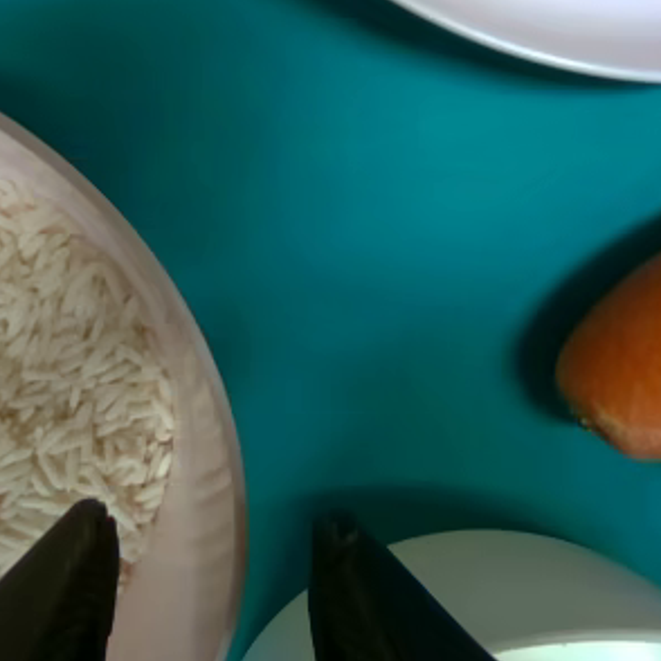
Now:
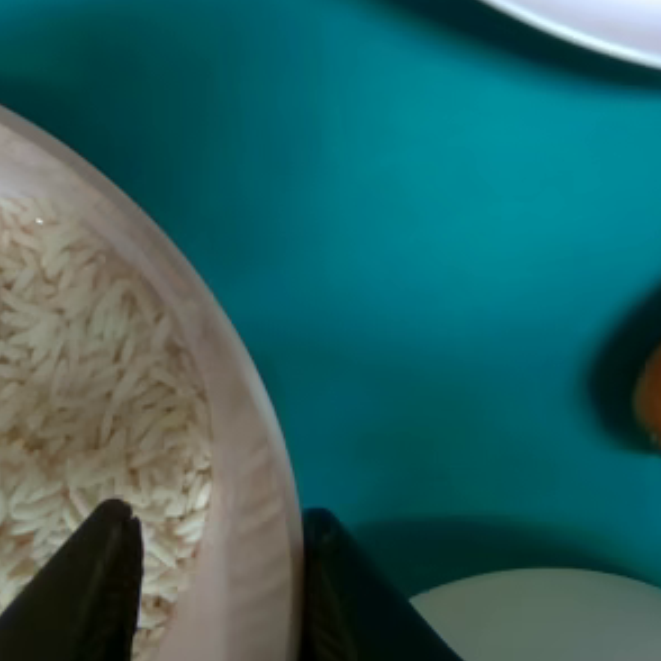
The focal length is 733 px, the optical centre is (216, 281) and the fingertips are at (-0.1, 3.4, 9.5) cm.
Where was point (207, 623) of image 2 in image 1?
[165, 585]
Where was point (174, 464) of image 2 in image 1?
[137, 435]
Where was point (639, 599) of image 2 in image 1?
[559, 556]
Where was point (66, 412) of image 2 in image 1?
[37, 384]
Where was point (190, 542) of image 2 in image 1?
[149, 508]
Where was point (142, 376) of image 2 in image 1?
[110, 353]
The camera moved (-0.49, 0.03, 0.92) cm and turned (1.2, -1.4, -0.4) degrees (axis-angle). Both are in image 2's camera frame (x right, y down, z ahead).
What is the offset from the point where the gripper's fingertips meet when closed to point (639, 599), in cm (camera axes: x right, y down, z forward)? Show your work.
In image 1: (559, 556)
Lens distortion: small
With the camera's turn undone = (559, 556) rotated by (-1.2, 1.4, 0.4) degrees = (582, 580)
Parallax in x = 582 − 639 = -57 px
Pixels from centre = 582 − 216 = 366 px
Depth = (focal length × move right − pixels from centre × move ahead) / parallax = (733 × (-0.49) − 366 × 0.92) / (-57) = (-359.17 − 336.72) / (-57) = -695.89 / (-57) = 12.2 cm
Right of the camera = (x − centre x) × depth / focal length = (639 − 216) × 12.2 / 733 = 7.0 cm
Down from the camera = (y − centre y) × depth / focal length = (599 − 281) × 12.2 / 733 = 5.3 cm
From the fingertips = (right, down, depth) − fingertips = (7.0, 5.3, 12.2) − (-0.1, 3.4, 9.5) = (7.1, 1.9, 2.7) cm
Between the fingers? no
